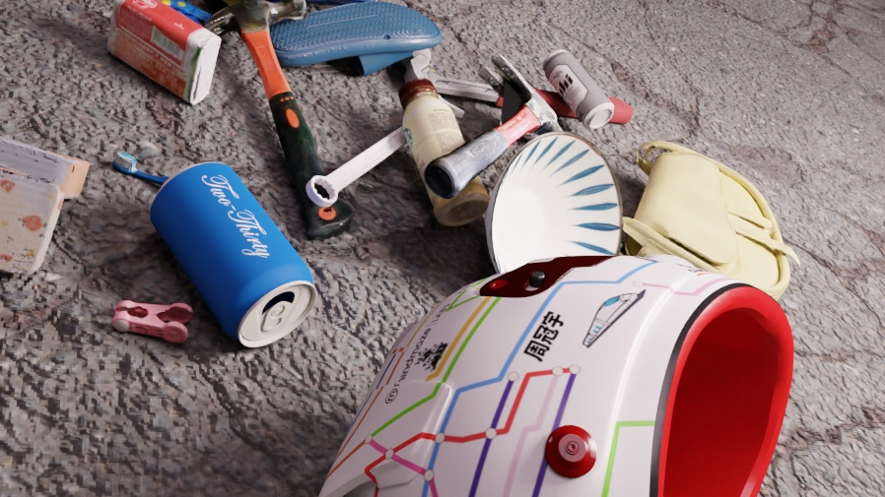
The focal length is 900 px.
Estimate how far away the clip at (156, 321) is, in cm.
68.6
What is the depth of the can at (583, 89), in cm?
112.3
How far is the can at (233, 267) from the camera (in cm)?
72.3
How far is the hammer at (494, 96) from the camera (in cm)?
113.1
